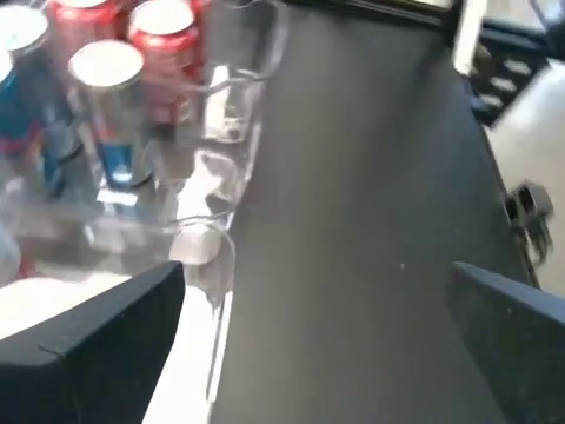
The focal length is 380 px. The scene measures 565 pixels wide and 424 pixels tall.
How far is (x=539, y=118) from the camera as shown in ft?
6.880

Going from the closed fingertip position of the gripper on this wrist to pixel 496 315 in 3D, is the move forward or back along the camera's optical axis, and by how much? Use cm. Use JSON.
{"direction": "back", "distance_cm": 2.1}

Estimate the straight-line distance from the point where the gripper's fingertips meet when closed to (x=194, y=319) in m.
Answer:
0.260

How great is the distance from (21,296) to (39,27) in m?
0.243

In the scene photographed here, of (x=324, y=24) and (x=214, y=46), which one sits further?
(x=324, y=24)

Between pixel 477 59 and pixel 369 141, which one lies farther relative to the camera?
pixel 477 59

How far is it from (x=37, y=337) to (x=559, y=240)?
1.985 m

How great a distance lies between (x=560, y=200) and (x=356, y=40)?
1636 millimetres

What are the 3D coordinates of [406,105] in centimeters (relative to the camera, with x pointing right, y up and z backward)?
(18.7, 16.0, -57.3)

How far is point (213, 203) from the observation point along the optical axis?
0.413 meters

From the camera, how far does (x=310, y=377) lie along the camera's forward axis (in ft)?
1.092

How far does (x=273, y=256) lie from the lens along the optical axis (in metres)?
0.392

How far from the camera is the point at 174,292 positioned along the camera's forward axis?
99 mm

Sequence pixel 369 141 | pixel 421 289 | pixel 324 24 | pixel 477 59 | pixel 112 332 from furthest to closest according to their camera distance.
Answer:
pixel 477 59 → pixel 324 24 → pixel 369 141 → pixel 421 289 → pixel 112 332

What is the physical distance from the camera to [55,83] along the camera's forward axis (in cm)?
35.3

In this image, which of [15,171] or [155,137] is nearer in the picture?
[15,171]

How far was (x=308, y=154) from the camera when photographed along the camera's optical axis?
0.480 m

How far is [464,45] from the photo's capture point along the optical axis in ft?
2.207

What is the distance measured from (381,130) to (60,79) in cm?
38.9

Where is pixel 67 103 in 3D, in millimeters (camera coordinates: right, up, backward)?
(-213, 108, -378)

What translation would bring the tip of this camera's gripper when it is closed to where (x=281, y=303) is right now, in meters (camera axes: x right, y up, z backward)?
(-0.012, -0.067, -0.256)

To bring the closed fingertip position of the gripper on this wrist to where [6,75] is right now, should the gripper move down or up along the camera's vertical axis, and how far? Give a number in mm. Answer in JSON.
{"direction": "up", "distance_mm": 122}

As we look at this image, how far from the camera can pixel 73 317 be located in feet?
0.237

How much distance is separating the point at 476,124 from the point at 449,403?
1.364 feet

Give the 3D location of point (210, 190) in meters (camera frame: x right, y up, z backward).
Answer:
(-0.080, 0.024, -0.422)

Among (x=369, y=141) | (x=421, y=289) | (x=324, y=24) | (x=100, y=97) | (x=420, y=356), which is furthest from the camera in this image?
(x=324, y=24)

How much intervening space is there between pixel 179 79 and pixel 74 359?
0.396m
